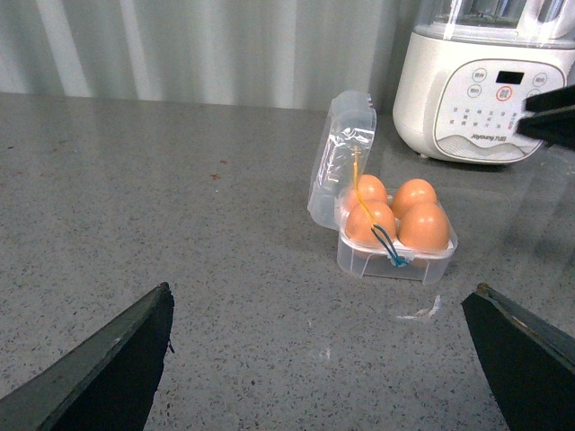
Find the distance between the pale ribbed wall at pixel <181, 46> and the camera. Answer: 0.698 m, roughly.
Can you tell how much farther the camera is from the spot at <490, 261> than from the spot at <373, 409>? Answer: The gap is 0.130 m.
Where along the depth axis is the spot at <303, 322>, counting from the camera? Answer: It's roughly 0.269 m from the lens.
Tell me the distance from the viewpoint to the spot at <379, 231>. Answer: Estimated at 0.288 m.
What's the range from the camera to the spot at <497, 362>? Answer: Depth: 0.088 m.
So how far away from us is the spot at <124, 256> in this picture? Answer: The spot at <124, 256> sits about 0.323 m away.
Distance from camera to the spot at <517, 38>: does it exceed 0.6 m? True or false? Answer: false
